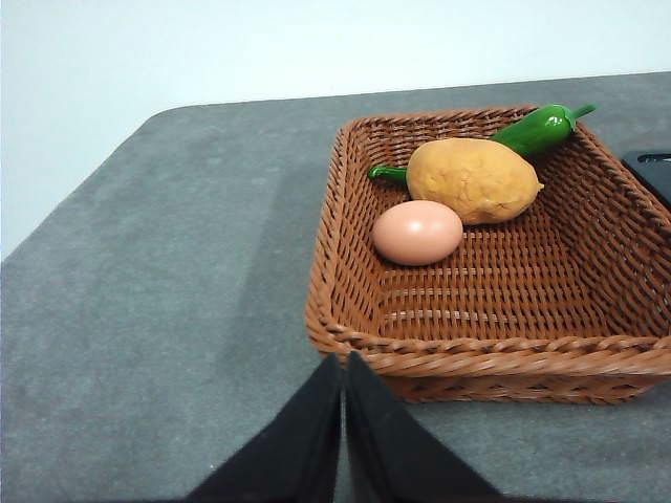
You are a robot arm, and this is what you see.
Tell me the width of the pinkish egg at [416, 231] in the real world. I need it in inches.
2 inches
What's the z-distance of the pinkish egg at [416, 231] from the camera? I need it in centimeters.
30 centimeters
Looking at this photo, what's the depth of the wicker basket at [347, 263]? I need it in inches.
11 inches
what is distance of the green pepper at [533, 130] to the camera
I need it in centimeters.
37 centimeters
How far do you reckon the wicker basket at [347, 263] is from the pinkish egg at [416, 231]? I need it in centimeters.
6 centimeters
